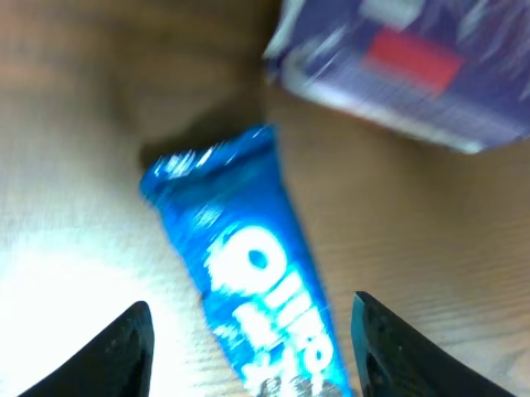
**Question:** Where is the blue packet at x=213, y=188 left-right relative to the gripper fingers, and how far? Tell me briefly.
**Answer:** About 0.5 inches to the left.

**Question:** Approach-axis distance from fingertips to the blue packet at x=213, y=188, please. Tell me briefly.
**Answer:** That'd be 2.2 inches.

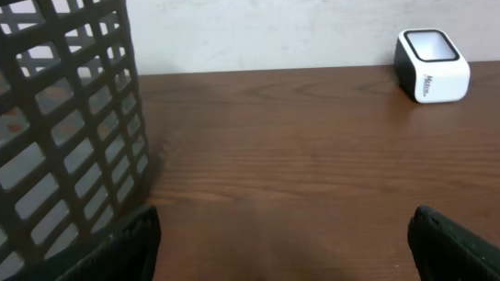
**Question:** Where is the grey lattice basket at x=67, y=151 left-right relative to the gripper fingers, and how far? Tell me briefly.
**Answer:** About 5.4 inches to the left.

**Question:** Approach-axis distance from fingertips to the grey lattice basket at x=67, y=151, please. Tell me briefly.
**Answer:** That'd be 3.5 inches.

